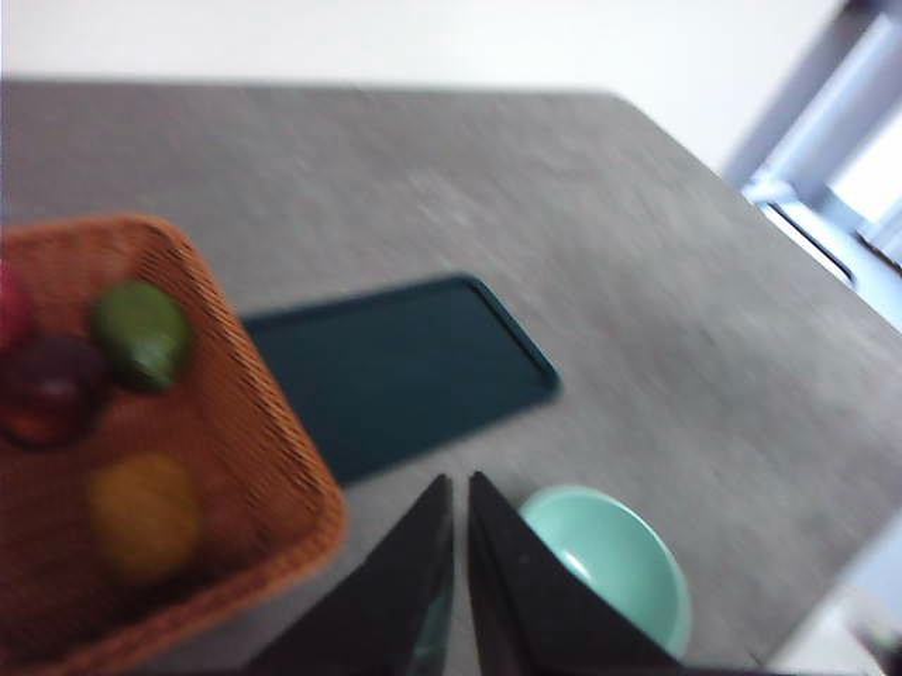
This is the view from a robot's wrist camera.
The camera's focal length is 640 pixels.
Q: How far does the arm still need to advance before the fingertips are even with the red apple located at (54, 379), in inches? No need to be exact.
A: about 8 inches
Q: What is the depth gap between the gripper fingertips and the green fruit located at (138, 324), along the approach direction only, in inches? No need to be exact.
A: about 11 inches
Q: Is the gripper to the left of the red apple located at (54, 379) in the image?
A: no
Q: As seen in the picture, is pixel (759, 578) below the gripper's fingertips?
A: yes
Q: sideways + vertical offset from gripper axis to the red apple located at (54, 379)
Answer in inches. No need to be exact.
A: left: 9 inches / down: 3 inches
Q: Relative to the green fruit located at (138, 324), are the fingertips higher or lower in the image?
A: lower
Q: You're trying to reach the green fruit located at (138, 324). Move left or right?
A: left
